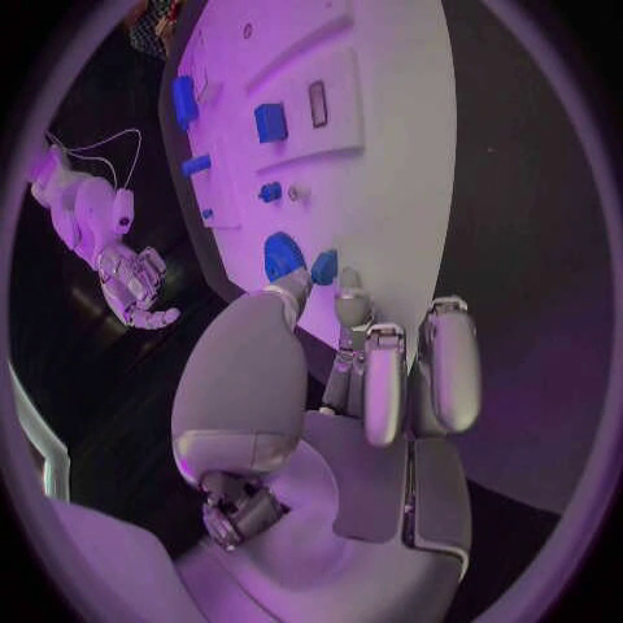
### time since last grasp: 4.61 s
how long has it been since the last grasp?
4.61 s

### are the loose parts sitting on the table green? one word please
blue

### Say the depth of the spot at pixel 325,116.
About 8.3 cm.

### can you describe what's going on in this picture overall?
a robot's grey hand is reaching over a pale table with several blue parts laid out on it. another robot arm with a hand is off to the left against a dark floor, and everything has a purple tint with a round dark border.

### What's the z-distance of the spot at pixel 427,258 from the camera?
About 9.5 cm.

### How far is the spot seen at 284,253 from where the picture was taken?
About 16.9 cm.

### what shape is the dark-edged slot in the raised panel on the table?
a rounded rectangle

